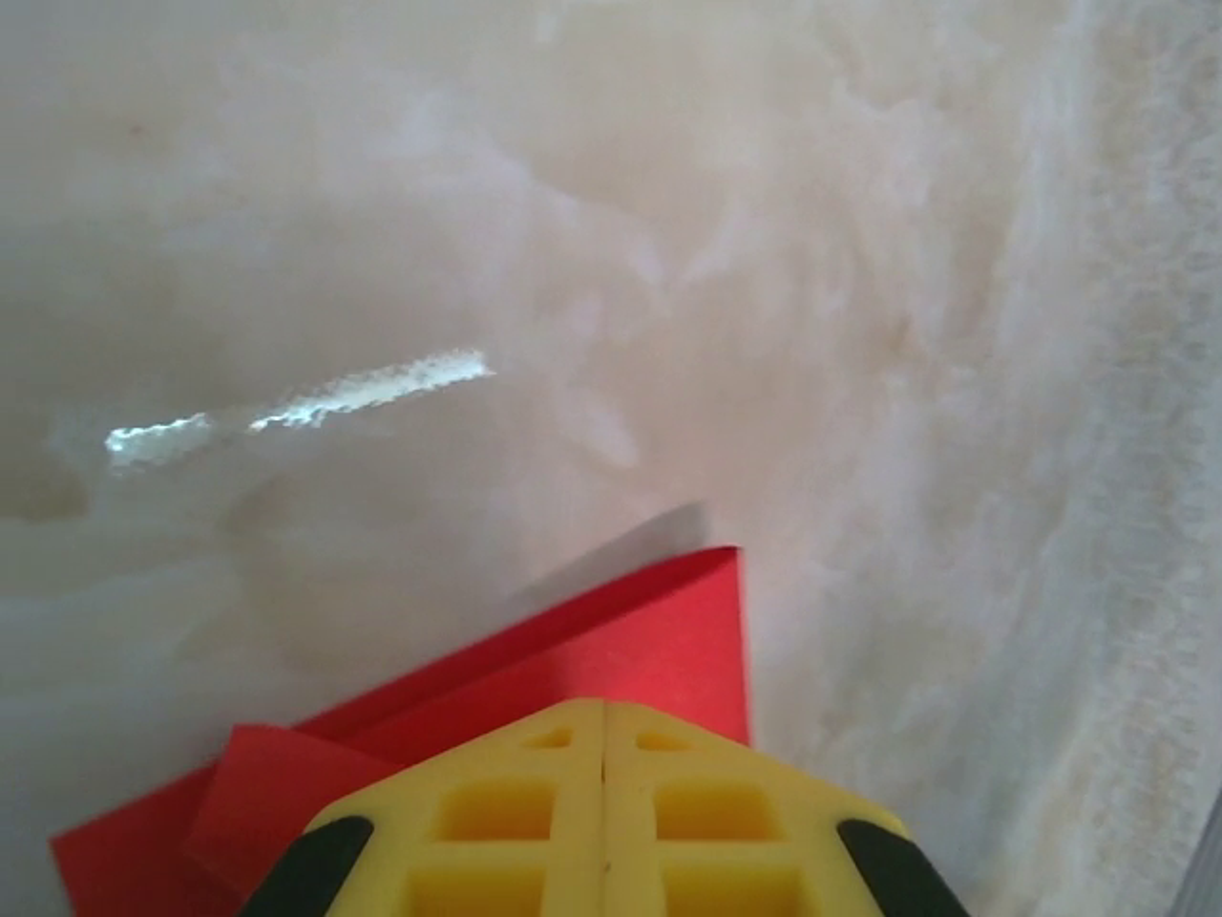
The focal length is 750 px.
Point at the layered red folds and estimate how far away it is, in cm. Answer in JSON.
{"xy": [631, 640], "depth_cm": 10.7}
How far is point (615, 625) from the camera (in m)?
0.104
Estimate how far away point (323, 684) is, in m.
0.084
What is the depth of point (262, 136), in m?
0.075
